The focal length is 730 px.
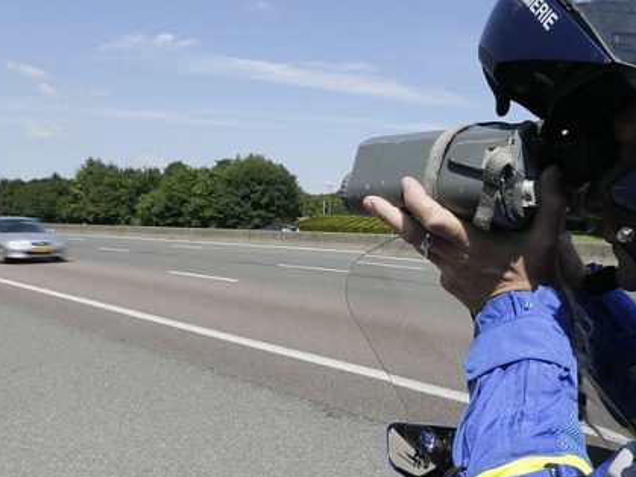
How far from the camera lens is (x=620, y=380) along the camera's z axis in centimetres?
151

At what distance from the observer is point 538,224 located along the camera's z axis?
1.23 meters

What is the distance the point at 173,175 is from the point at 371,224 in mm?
56236

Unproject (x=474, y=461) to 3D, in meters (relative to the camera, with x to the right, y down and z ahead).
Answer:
(0.24, 0.34, 1.09)

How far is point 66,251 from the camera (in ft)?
73.8

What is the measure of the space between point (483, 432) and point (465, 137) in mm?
523

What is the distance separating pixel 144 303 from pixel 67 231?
117 feet

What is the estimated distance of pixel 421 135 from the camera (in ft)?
4.53

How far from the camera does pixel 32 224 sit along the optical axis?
2219 centimetres

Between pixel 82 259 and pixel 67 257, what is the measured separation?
1039 mm

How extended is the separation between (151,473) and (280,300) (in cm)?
701

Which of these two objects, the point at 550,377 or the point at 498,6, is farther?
the point at 498,6

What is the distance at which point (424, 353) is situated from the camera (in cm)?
204

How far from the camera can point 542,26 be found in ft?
4.12

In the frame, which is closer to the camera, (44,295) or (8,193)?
(44,295)

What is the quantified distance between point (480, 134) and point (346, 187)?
32 cm

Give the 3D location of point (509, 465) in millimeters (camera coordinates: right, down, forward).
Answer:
(282, 336, 1043)

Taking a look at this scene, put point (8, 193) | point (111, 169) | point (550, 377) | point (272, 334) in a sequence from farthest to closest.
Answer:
point (8, 193), point (111, 169), point (272, 334), point (550, 377)

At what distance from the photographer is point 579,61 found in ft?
3.96

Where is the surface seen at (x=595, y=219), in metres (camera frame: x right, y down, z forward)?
(0.50, -0.03, 1.25)

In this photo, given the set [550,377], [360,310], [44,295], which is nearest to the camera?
[550,377]

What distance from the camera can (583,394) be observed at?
1412 mm

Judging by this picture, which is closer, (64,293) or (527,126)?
(527,126)
